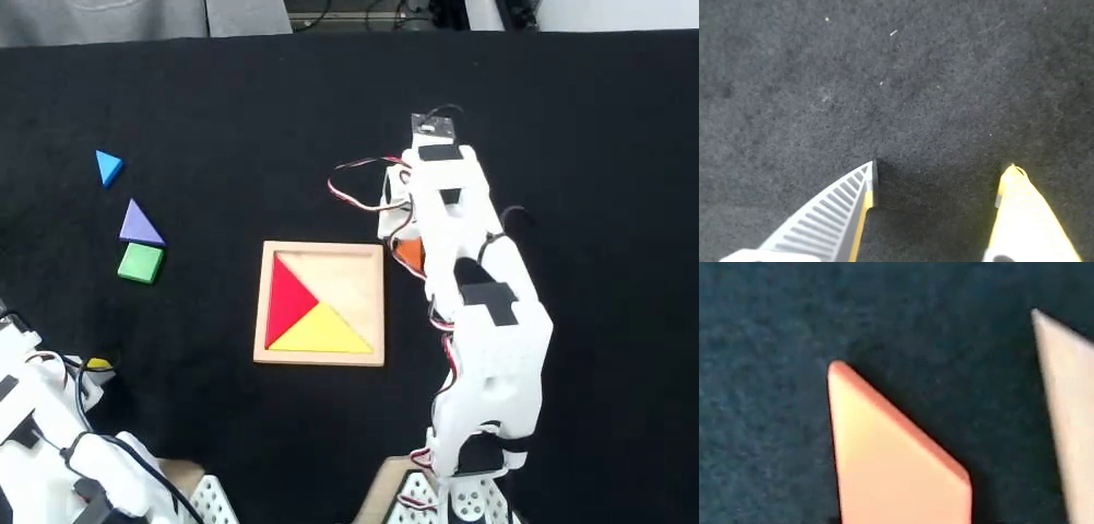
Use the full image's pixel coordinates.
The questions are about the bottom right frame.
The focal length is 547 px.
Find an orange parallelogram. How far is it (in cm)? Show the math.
Pixel: (895, 508)
Edge pixels: (841, 523), (971, 510)
Span in pixels = √((971 - 841)² + (523 - 510)²) = 131 px
Real span ≈ 2.8 cm
Depth = focal length · real span / span in pixels = 547 · 2.8 / 131 = 11.7 cm
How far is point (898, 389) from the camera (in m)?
0.10
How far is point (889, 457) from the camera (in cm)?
10.5
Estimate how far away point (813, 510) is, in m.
0.12
